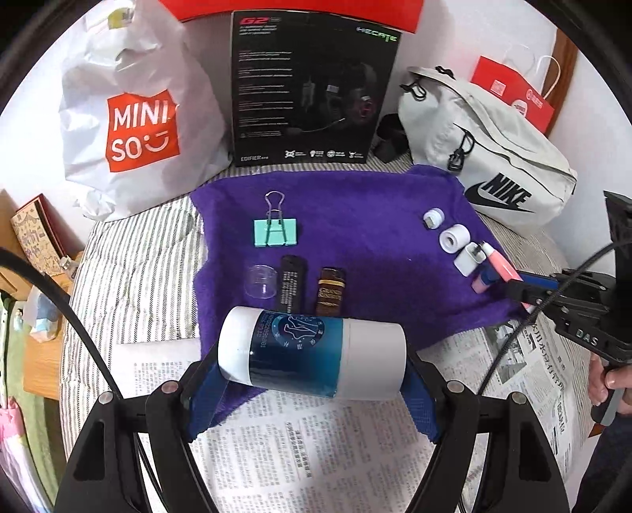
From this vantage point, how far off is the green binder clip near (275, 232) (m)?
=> 0.237 m, roughly.
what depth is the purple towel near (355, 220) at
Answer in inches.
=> About 10.9 in.
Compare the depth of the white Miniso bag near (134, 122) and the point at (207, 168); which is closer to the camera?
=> That would be the white Miniso bag near (134, 122).
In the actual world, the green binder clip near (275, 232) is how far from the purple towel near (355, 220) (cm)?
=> Best guess: 9.8 cm.
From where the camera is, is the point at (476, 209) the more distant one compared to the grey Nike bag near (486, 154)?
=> Yep
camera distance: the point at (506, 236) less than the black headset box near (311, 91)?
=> Nope
